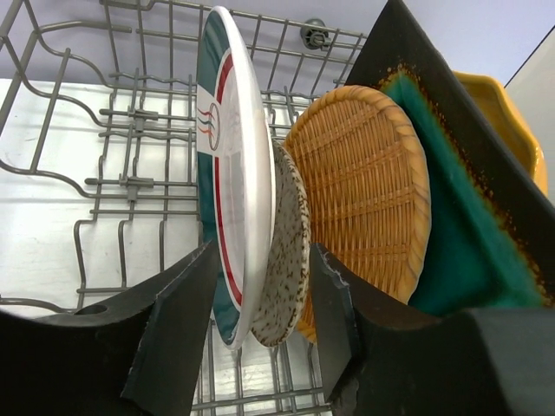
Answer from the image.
Does the wood-tone round seen at 355,149 appear on the left or right relative to the tool tip?
Right.
To grab the speckled plate seen at 286,286, do I steer left or right?
Right.
how far ahead along the gripper direction is the speckled plate seen at 286,286
~16 millimeters.
How far to go forward till I'm level with the wood-tone round seen at 355,149?
~91 millimeters.
